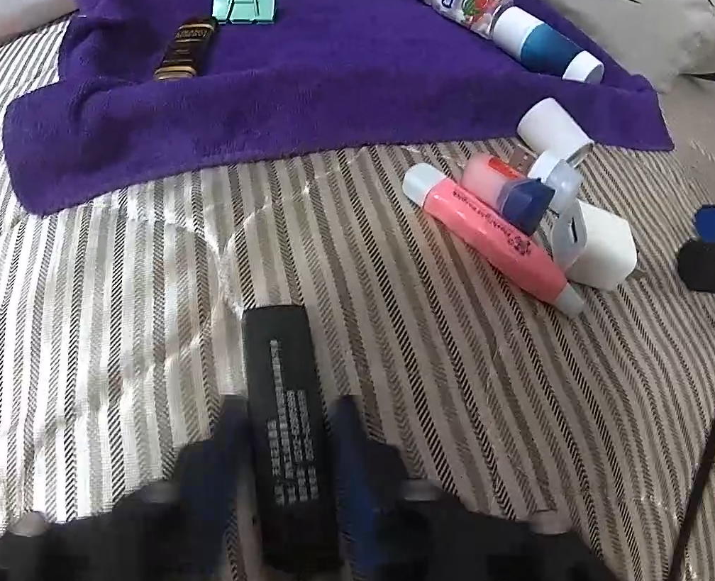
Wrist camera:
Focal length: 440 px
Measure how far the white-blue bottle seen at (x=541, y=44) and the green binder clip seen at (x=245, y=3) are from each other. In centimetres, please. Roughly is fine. ~20 cm
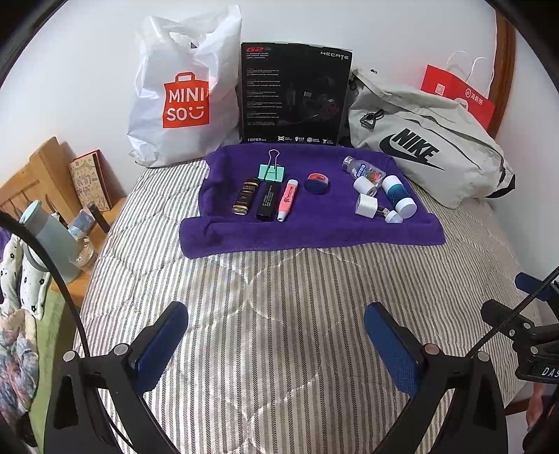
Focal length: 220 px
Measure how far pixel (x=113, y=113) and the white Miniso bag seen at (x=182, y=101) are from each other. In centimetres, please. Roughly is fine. ~34 cm
